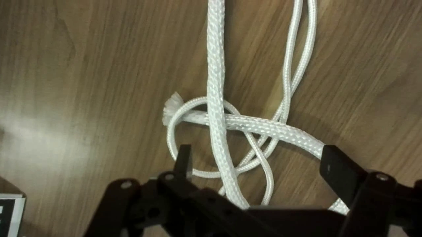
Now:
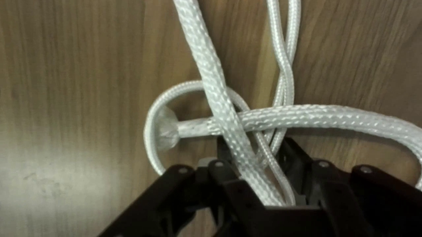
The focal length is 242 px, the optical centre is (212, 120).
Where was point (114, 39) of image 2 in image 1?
[176, 38]
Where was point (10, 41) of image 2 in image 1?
[95, 19]
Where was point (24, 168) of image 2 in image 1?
[74, 117]
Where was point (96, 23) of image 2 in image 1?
[165, 23]
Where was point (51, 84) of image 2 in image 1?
[117, 58]
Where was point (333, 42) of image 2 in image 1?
[331, 81]
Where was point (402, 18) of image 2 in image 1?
[382, 76]
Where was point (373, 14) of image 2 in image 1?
[363, 68]
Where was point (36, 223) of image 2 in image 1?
[69, 163]
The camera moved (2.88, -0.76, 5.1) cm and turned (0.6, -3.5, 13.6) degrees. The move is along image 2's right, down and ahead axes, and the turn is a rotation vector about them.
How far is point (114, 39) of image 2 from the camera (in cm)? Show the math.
In image 1: (176, 38)
Lens distortion: small
Corrected for the turn = (176, 38) rotated by (-0.6, 3.5, -13.6) degrees = (173, 50)
Shift in x = 173 - 114 = 59 px
Pixels from centre = 173 - 212 = -39 px
Depth = (focal length * move right - pixels from centre * move ahead) / shift = (242 * 2.88 - (-39) * 5.1) / 59 = (696.96 - (-198.9)) / 59 = 895.86 / 59 = 15.2 cm
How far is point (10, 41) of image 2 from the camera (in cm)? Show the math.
In image 1: (95, 19)
Lens distortion: small
Corrected for the turn = (95, 19) rotated by (-0.6, 3.5, -13.6) degrees = (94, 52)
Shift in x = 94 - 10 = 84 px
Pixels from centre = 94 - 212 = -118 px
Depth = (focal length * move right - pixels from centre * move ahead) / shift = (242 * 2.88 - (-118) * 5.1) / 84 = (696.96 - (-601.8)) / 84 = 1298.76 / 84 = 15.5 cm
